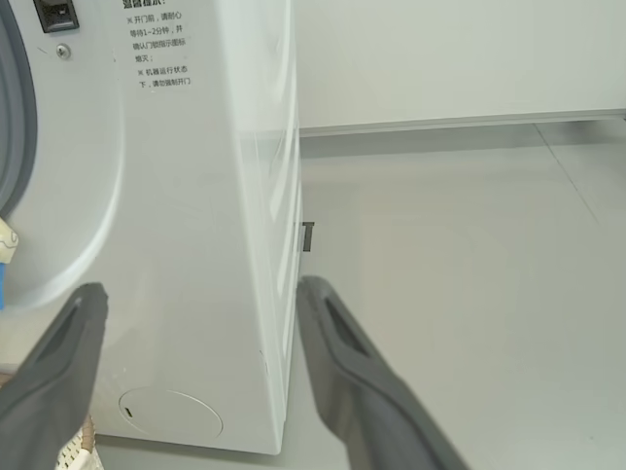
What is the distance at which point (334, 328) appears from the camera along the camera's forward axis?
9.7 cm

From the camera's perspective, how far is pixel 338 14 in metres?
0.871

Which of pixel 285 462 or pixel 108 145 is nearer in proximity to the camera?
pixel 108 145

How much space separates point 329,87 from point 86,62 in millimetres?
723

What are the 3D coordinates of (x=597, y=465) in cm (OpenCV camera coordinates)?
(28.9, 23.8, 54.3)

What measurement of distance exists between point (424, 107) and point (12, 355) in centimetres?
83.1

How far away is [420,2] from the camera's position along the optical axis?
33.95 inches

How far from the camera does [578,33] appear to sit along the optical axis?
90.1 cm

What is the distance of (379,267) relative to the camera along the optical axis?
805 mm

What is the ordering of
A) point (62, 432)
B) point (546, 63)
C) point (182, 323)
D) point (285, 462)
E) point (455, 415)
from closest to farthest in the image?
point (62, 432), point (182, 323), point (285, 462), point (455, 415), point (546, 63)

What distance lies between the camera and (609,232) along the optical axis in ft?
2.808

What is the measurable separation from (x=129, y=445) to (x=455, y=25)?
2.714ft

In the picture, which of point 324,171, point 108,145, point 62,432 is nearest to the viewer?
point 62,432

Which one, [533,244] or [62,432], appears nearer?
[62,432]

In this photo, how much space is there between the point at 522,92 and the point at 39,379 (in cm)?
102.2

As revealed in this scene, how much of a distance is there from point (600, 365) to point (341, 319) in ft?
2.159

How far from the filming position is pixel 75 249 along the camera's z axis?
1.163 feet

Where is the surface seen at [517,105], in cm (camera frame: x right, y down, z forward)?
(36.0, -23.2, 98.4)

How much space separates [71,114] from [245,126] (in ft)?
0.374

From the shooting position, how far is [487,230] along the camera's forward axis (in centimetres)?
87.4

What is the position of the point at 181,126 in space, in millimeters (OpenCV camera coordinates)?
(-76, -63, 275)

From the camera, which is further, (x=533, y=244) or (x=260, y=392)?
(x=533, y=244)

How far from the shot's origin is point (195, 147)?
283mm
